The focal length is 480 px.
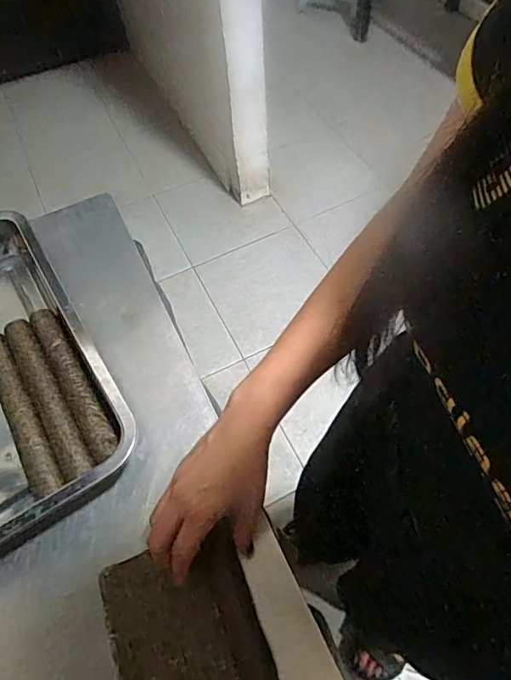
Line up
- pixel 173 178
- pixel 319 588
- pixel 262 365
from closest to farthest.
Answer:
pixel 262 365, pixel 319 588, pixel 173 178

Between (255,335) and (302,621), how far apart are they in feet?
3.51

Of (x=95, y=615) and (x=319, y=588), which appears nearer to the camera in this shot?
(x=95, y=615)

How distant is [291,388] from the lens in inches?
15.69

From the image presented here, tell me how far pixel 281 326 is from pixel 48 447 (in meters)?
1.05

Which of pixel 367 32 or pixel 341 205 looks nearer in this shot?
pixel 341 205

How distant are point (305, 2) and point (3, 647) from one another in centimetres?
246.6

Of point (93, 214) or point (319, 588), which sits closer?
point (93, 214)

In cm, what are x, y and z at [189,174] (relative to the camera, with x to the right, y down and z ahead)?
(-26.8, -67.9, 190.5)

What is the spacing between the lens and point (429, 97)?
1.86m

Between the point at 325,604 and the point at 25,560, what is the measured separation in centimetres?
83.6

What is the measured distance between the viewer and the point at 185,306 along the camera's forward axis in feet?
5.09

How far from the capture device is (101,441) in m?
0.47

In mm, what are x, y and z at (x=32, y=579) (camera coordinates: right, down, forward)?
(-195, 207, 440)

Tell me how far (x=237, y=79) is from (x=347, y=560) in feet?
4.02

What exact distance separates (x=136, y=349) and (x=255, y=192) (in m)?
1.26

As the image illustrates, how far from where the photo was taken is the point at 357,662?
106.2 cm

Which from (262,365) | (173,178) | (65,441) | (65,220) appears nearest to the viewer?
(262,365)

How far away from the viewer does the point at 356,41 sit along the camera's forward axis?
200.4cm

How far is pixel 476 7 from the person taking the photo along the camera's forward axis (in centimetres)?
187.8

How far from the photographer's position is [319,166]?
5.982 ft

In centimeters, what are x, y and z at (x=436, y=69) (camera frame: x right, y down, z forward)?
(73.2, -110.0, 187.0)

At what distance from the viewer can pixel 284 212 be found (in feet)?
5.58
